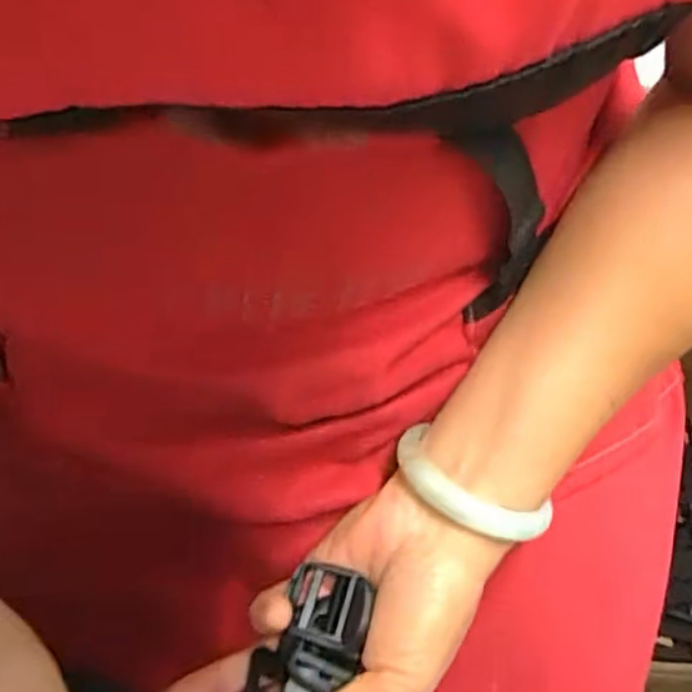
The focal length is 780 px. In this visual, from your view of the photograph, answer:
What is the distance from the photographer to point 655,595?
37.4 cm

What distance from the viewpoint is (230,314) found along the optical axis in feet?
0.907

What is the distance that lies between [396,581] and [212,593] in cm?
13.8

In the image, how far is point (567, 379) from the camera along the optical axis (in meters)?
0.304

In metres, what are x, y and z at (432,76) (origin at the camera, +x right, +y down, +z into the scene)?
(0.021, -0.063, 0.187)

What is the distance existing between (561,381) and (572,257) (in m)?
0.050

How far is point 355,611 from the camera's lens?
1.022 ft

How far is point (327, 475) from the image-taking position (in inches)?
13.34

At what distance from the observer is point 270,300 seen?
0.276 metres

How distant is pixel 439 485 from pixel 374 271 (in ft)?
0.305

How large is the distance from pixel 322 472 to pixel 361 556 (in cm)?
4.1

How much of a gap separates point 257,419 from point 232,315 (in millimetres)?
49

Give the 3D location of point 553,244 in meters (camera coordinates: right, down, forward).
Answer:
(0.087, -0.042, 0.320)

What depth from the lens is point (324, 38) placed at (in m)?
0.172

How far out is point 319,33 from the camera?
0.562 feet

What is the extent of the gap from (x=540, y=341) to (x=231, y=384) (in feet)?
0.405

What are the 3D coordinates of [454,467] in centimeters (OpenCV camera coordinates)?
(4.5, 5.0, 31.2)

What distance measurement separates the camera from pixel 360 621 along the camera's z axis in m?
0.311
